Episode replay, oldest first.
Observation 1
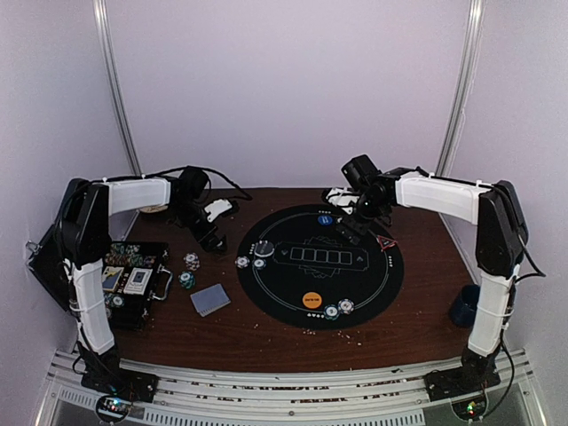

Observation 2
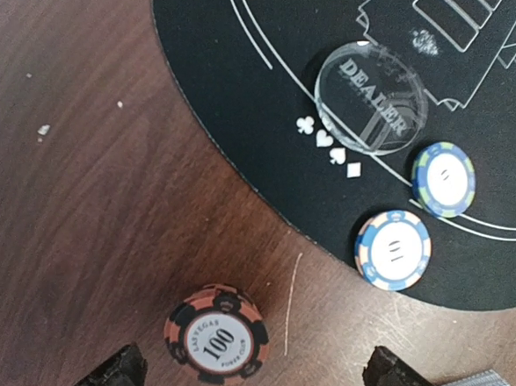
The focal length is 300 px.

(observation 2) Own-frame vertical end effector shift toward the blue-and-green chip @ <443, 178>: up
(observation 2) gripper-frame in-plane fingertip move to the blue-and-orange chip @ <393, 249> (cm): 6.7 right, 1.6 up
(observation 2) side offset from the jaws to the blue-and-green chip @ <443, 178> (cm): 9.8 right
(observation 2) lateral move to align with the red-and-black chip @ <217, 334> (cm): 1.5 left
